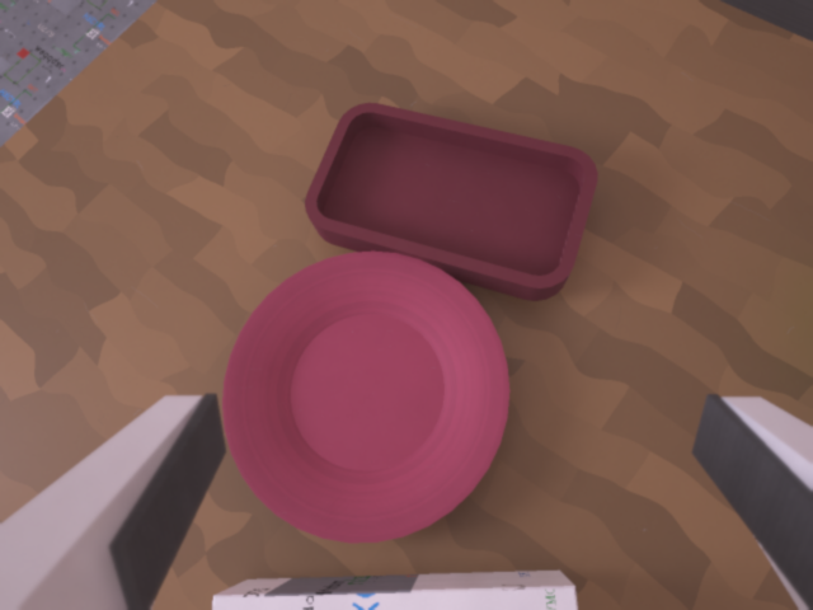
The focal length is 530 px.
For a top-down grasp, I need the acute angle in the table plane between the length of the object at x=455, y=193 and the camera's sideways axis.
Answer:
19°.
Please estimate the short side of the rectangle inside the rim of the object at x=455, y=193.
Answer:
7 centimeters.
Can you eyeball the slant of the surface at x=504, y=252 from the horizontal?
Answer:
0°.
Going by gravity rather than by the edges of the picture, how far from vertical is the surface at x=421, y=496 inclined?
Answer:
70°.
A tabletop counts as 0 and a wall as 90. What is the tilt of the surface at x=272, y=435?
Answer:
23°.
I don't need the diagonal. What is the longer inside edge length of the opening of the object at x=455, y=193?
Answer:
14 centimeters.
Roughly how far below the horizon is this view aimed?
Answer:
71°.
